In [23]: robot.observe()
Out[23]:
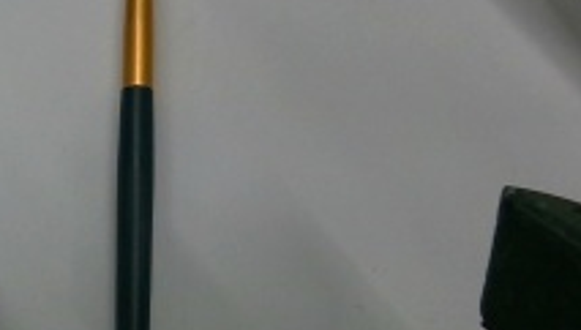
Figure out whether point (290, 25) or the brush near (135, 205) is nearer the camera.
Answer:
The brush near (135, 205)
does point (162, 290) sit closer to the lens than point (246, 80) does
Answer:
Yes
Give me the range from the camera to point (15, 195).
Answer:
About 123 millimeters
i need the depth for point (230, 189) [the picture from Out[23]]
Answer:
About 137 millimeters
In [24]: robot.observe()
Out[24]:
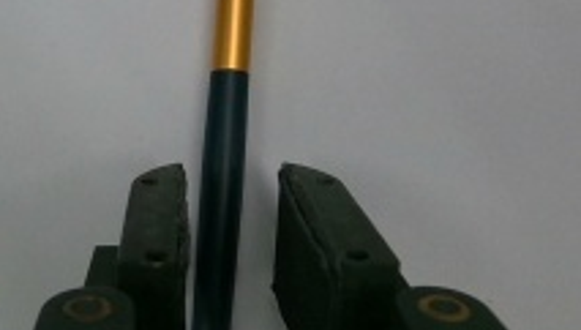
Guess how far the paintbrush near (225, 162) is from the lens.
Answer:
About 95 millimeters
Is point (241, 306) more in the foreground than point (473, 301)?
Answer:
No
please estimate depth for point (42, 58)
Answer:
About 112 millimeters
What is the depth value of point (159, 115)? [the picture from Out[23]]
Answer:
About 138 millimeters
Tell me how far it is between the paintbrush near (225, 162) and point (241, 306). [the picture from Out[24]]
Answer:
About 26 millimeters
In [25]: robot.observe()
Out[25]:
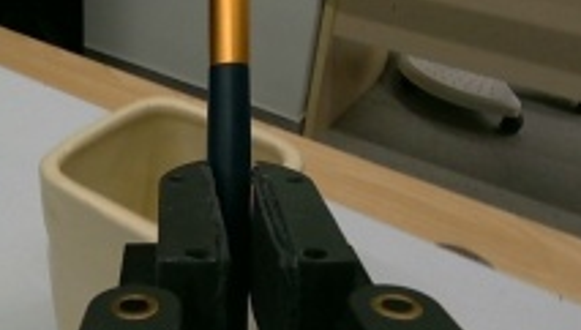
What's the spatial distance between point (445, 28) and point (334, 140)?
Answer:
About 461 millimeters
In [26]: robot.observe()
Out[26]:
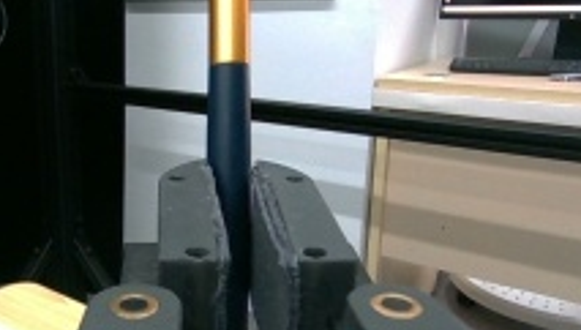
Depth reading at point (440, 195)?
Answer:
About 1339 millimeters
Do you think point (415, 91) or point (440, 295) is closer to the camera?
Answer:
Point (415, 91)
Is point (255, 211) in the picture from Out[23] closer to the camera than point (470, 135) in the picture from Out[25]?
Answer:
Yes
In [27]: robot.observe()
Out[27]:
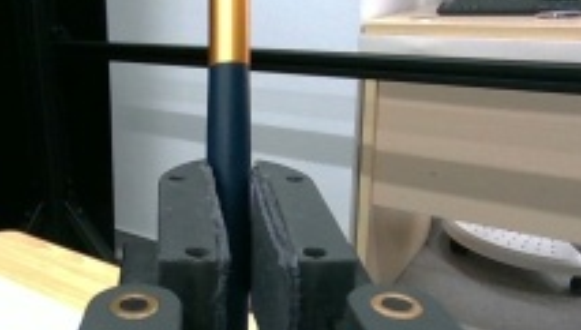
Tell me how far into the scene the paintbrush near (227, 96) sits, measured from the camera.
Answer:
About 93 millimeters
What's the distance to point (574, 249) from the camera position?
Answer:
About 1691 millimeters
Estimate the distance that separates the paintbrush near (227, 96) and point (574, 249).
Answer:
About 1774 millimeters
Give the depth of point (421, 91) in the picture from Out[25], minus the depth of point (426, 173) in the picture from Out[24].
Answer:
1923 millimeters
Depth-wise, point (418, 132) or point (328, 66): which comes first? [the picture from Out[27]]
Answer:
Point (328, 66)
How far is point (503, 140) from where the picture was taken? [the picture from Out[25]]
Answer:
About 1831 millimeters
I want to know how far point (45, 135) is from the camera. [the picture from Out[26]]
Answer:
About 1384 millimeters
